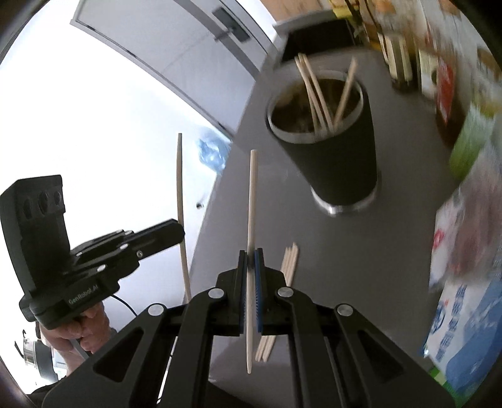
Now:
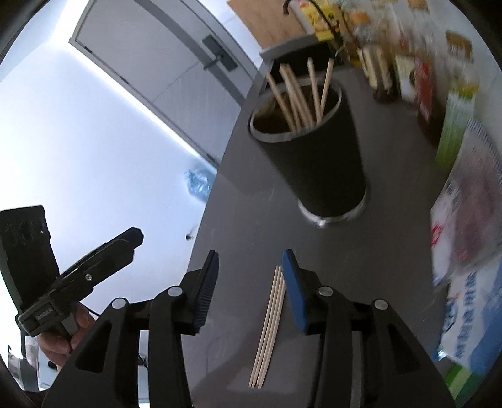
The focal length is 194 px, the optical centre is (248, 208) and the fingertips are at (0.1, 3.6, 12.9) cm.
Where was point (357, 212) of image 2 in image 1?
[367, 204]
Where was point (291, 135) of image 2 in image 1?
[309, 137]
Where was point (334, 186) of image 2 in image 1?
[348, 182]
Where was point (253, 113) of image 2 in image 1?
[270, 104]
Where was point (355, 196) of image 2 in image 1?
[367, 187]
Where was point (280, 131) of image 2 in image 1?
[296, 122]
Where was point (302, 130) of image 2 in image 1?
[321, 133]
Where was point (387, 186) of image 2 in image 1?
[399, 180]
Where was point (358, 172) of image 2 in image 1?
[372, 167]
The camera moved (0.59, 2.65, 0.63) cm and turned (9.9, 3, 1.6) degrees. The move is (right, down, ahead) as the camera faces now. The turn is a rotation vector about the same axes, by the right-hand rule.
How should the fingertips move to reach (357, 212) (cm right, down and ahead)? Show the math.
In image 1: (367, 204)
Lens distortion: too large to triangulate
Depth by eye ~ 24.0 cm
Right of the camera ~ 15.3 cm
Down from the camera ~ 0.6 cm
Offset = (right, down, depth) - fingertips = (15.3, 0.6, 24.0) - (0.1, 3.6, 12.9) = (15.2, -3.0, 11.1) cm
Between the fingers? no
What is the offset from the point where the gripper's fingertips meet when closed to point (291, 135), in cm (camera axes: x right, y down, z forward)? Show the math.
In image 1: (309, 137)
Lens distortion: small
With the camera's turn undone = (309, 137) rotated by (-9.9, -3, -1.6) degrees = (294, 172)
Parallax in y = 172 - 135 = 37 px
Pixels from centre = 172 - 208 = -36 px
Depth = (focal length * move down - pixels from centre * move ahead) / parallax = (194 * 2.65 - (-36) * 0.63) / 37 = (514.1 - (-22.68)) / 37 = 536.78 / 37 = 14.5 cm
Right of the camera ~ 3.4 cm
Down from the camera ~ -5.9 cm
Offset = (right, down, depth) - fingertips = (3.4, -5.9, 14.5) - (0.1, 3.6, 12.9) = (3.3, -9.5, 1.6) cm
Between the fingers? no
